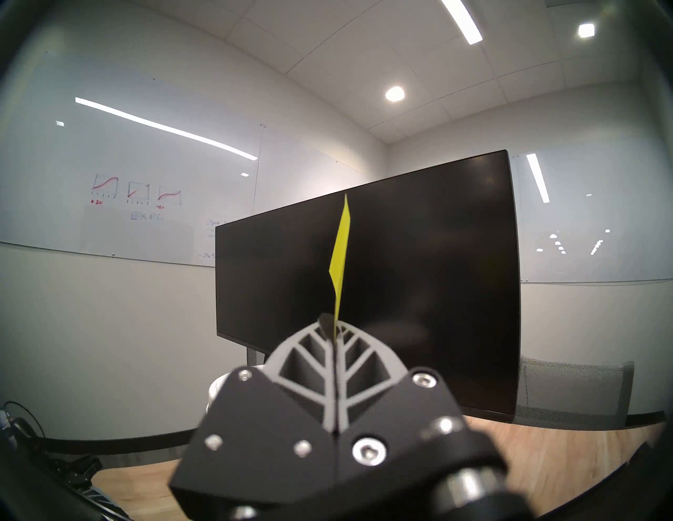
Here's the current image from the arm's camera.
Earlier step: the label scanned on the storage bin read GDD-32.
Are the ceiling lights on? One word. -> Yes
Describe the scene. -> A gripper with grey ribbed fingers is holding a thin yellow-green piece upright in a small office room. Behind it are a wooden table, a big dark screen and a mesh-backed chair. Whiteboards hang on the walls, one with small graphs drawn on it, and lights shine from the ceiling.
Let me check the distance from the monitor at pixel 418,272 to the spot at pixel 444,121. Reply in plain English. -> It comes to 3.14 metres.
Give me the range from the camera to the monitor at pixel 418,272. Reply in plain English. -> About 0.38 metres from the camera.
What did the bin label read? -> GDD-32
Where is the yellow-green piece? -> It is between the tips of the gripper's fingers, in front of the dark screen.
